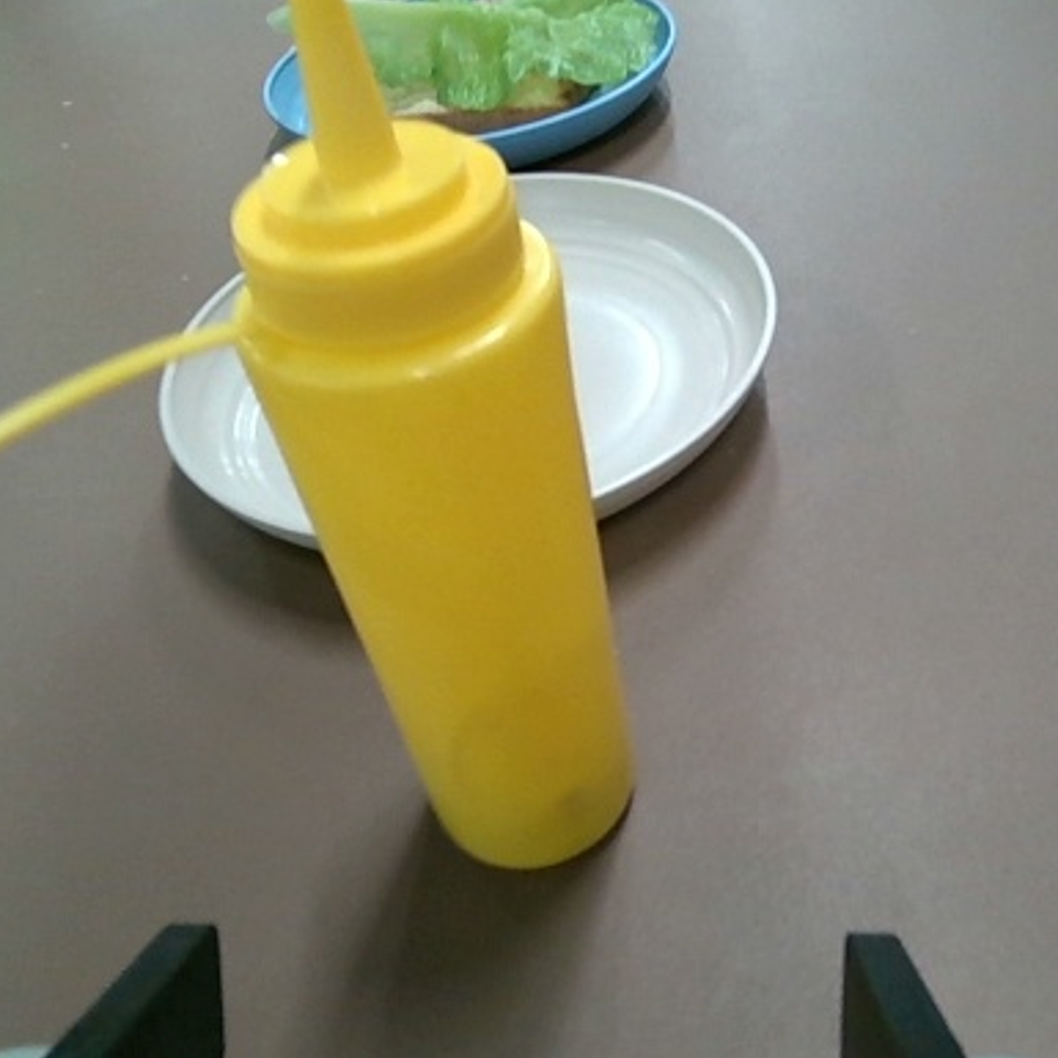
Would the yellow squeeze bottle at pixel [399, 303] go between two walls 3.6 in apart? yes
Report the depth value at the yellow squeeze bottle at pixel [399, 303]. approx. 13.4 cm
